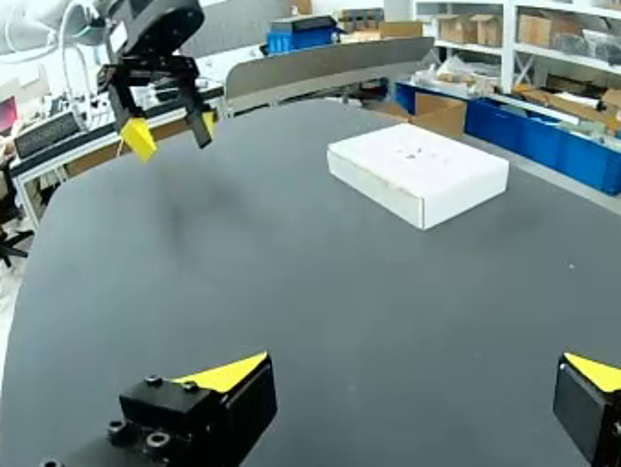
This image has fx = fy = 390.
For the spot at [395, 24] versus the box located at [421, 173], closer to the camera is the box located at [421, 173].
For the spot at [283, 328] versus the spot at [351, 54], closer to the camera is the spot at [283, 328].
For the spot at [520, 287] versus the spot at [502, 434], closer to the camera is the spot at [502, 434].
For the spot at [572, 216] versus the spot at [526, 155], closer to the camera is the spot at [572, 216].
